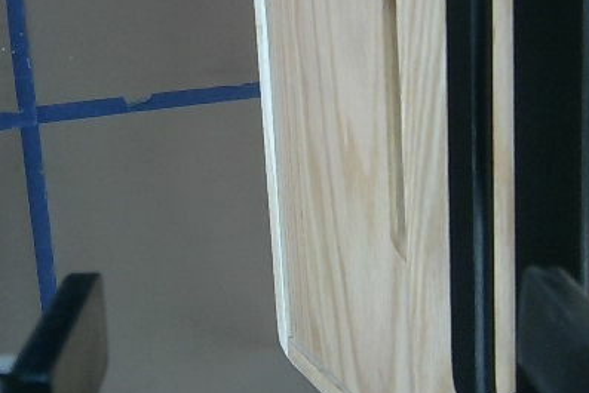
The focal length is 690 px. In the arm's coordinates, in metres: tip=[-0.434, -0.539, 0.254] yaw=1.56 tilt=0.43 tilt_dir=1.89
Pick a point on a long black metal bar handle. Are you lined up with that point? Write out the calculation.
Long black metal bar handle: pixel (471, 144)
Where the gripper would land: (112, 163)
Offset right in the picture ~ 0.054 m
Offset up in the picture ~ 0.031 m
Picture right, in the arm's axes = (cos(yaw), sin(yaw)) = (cos(1.56), sin(1.56)) = (0.011, 1.000)
Picture up, in the arm's axes = (-sin(yaw), cos(yaw)) = (-1.000, 0.011)
Move = offset right * picture right + offset up * picture up = 0.054 * (0.011, 1.000) + 0.031 * (-1.000, 0.011) = (-0.030, 0.054) m
Target = tip + move = (-0.434, -0.539) + (-0.030, 0.054) = (-0.464, -0.485) m
Length of the move = sqrt((-0.030)**2 + 0.054**2) = 0.062 m
Lined up (within 0.02 m)? 0.062 >= 0.02, so no
